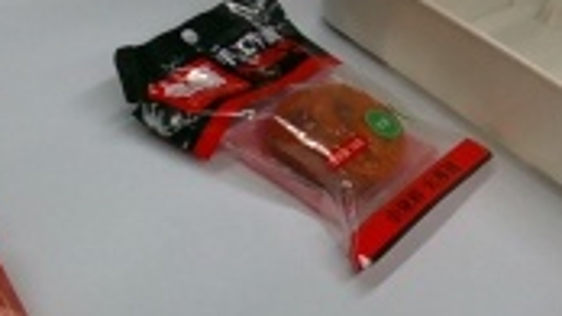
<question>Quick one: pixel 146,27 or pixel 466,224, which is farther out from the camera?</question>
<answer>pixel 146,27</answer>
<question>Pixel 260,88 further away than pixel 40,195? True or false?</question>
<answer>true</answer>
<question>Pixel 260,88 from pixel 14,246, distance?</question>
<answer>13.3 centimeters</answer>
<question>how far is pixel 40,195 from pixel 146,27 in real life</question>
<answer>13.2 centimeters</answer>
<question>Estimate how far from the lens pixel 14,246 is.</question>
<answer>26.1 centimeters</answer>
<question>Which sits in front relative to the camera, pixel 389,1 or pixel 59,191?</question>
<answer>pixel 59,191</answer>
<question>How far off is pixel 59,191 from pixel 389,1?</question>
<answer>18.5 centimeters</answer>
